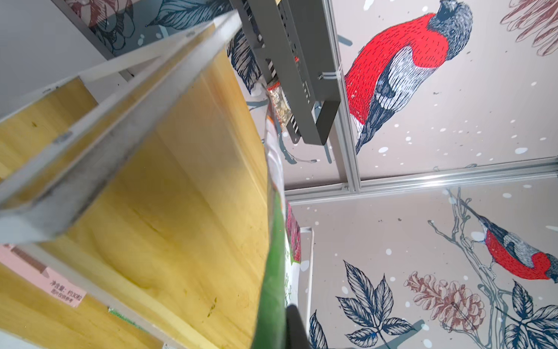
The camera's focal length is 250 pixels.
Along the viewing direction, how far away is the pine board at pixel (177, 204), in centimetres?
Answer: Estimated at 15 centimetres.
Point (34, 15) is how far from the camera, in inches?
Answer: About 15 inches.
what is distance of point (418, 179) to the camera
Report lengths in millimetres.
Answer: Roughly 778 millimetres from the viewpoint.
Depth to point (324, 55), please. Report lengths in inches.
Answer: Approximately 18 inches.
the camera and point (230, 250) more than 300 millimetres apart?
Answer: No.
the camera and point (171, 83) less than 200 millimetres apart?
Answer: Yes.
